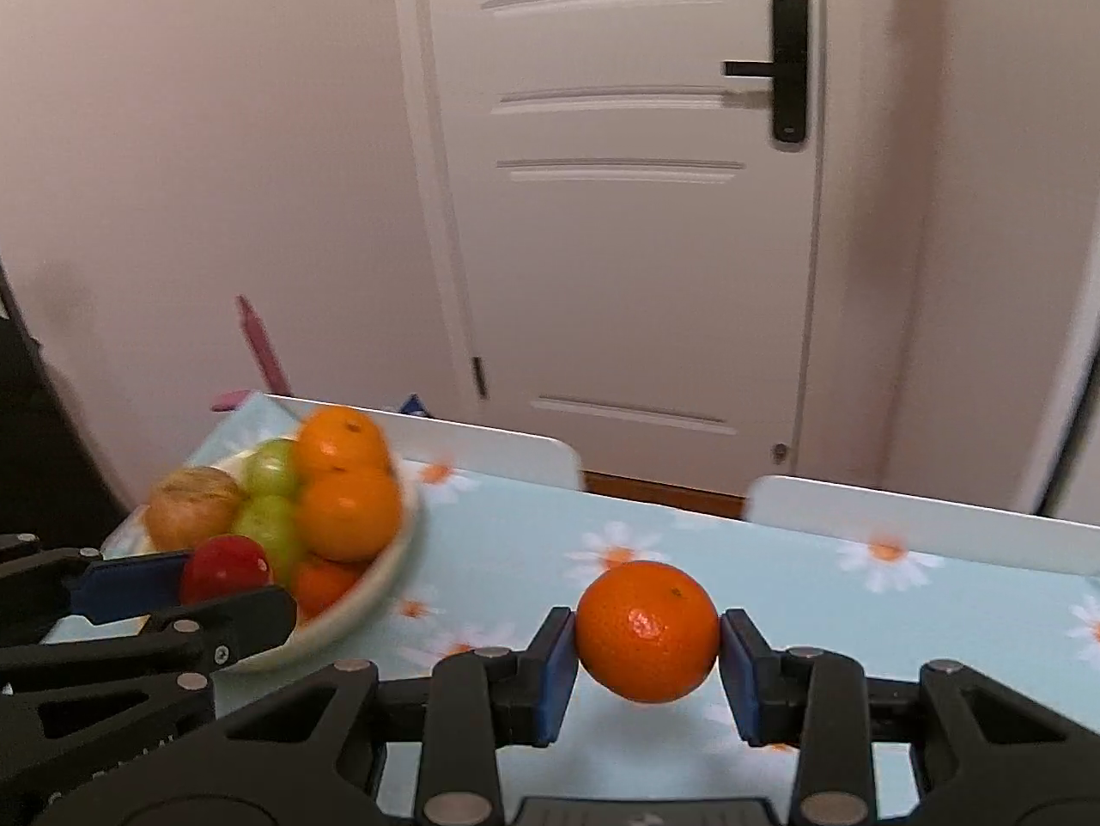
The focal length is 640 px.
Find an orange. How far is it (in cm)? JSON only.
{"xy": [646, 620], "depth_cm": 13.1}
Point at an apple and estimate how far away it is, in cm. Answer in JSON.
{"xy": [270, 519], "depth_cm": 30.9}
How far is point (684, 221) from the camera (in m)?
1.131
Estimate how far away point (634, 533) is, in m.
0.366
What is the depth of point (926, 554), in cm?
33.7
